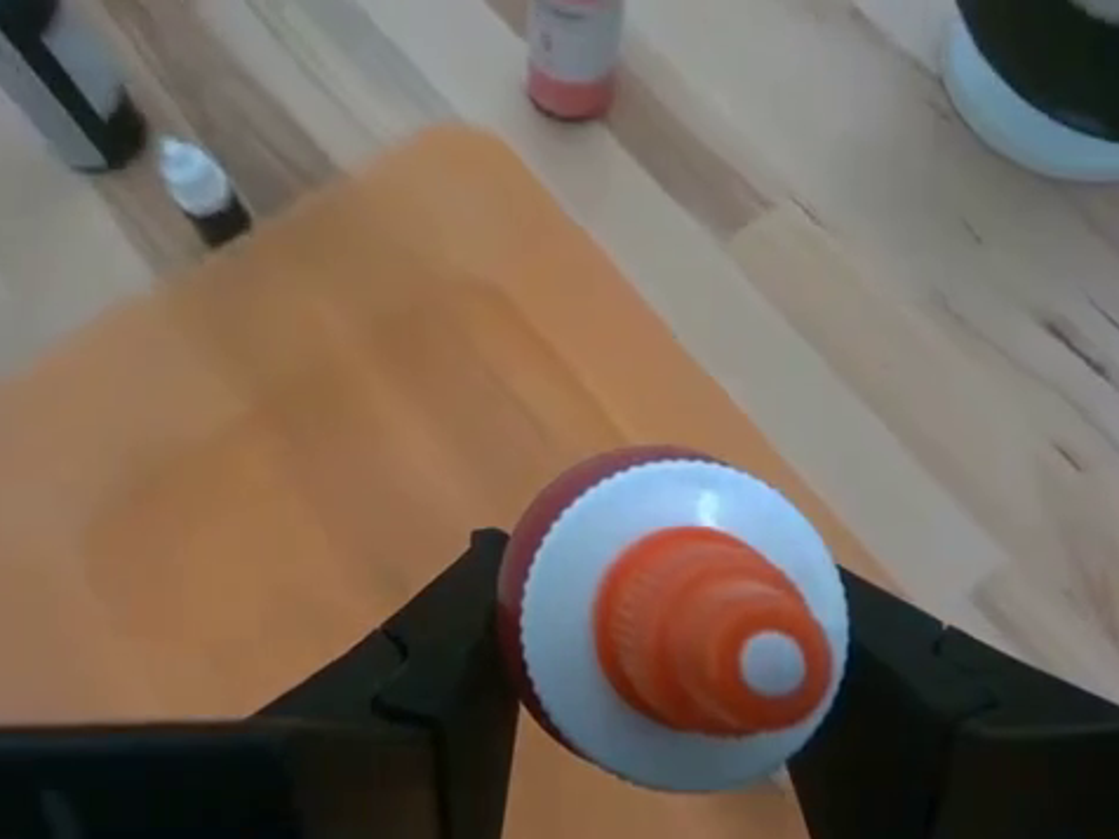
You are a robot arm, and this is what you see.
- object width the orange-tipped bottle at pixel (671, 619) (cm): 3
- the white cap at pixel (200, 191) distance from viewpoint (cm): 25
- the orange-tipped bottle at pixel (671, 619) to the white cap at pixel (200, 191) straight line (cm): 25
